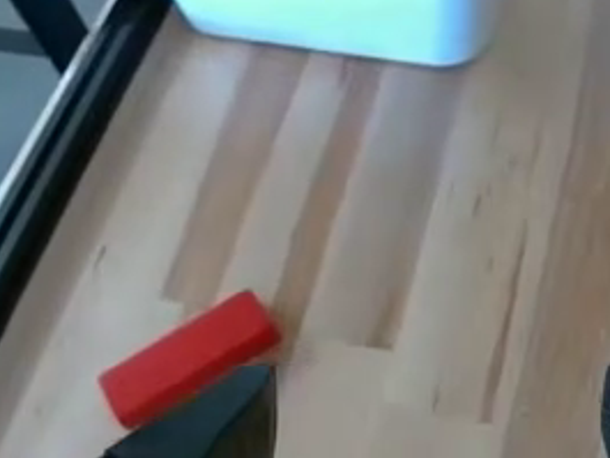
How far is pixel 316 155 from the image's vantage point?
1.240ft

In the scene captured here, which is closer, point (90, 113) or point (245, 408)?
point (245, 408)

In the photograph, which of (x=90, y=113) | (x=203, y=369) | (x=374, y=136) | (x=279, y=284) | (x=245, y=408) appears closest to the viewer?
(x=245, y=408)

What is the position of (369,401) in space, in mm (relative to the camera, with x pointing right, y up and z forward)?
(27, -71, 304)

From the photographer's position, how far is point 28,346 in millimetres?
355

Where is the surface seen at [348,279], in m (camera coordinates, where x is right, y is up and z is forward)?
(0.021, -0.023, 0.337)

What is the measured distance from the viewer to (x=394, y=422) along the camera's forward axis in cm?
29.7

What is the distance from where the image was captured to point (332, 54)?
41.3 cm

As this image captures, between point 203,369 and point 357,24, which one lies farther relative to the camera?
point 357,24

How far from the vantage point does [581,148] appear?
0.35 meters

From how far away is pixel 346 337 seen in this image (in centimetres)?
32.2

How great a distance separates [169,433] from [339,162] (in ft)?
0.98

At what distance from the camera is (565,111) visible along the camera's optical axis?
0.36 m

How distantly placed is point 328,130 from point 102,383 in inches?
6.44

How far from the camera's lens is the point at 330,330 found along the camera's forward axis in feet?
1.07

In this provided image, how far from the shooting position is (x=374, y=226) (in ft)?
1.14

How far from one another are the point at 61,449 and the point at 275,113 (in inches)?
7.57

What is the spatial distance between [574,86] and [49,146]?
267 millimetres

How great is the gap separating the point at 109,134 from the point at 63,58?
0.374ft

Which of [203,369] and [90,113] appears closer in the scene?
[203,369]

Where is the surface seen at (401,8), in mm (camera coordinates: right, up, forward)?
(48, 107, 364)

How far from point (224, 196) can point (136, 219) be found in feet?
0.15

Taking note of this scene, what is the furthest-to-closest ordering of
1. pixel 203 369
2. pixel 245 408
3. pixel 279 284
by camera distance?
1. pixel 279 284
2. pixel 203 369
3. pixel 245 408
